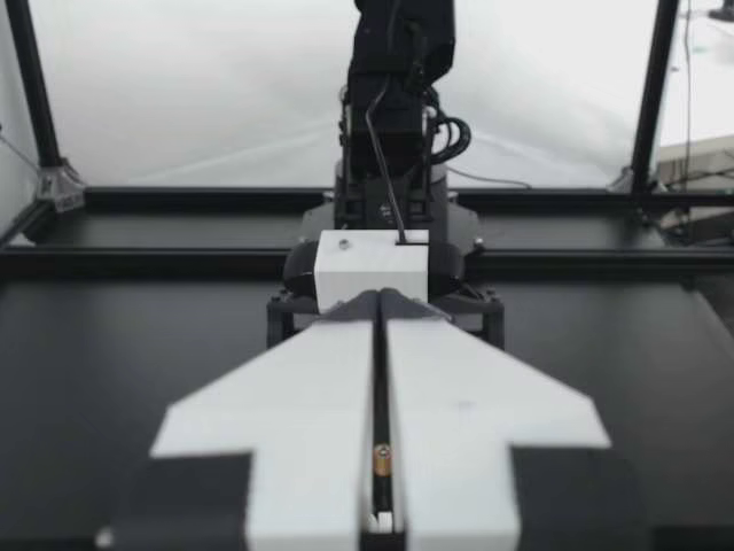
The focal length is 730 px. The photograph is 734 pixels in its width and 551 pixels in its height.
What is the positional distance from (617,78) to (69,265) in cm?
66.3

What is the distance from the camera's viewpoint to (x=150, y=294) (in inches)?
28.72

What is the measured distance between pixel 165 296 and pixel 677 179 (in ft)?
2.33

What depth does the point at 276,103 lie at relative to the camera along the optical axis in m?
0.90

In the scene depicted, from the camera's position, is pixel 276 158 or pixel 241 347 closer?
pixel 241 347

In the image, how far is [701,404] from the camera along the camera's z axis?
23.01 inches

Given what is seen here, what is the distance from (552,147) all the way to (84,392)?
0.62 m

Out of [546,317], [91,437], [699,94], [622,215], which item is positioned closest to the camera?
[91,437]

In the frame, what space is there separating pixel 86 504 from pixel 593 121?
0.71 metres

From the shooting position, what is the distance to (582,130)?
91.8cm

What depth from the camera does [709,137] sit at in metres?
1.07

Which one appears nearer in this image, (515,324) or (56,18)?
(515,324)

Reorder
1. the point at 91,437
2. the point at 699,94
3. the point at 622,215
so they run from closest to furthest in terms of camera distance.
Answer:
1. the point at 91,437
2. the point at 622,215
3. the point at 699,94

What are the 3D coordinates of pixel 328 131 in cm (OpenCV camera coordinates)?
(-7.6, -17.5, 91.6)

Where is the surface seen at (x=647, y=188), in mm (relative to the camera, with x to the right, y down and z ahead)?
(325, -104, 923)

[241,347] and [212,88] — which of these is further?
[212,88]

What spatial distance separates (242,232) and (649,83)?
0.51 m

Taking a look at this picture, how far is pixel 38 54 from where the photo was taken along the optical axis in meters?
0.86

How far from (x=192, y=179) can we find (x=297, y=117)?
0.535 ft

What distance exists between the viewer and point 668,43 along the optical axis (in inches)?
33.14

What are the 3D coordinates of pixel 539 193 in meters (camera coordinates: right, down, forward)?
(0.183, -0.096, 0.895)

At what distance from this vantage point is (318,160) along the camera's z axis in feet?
3.06

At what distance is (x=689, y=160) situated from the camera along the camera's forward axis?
41.31 inches
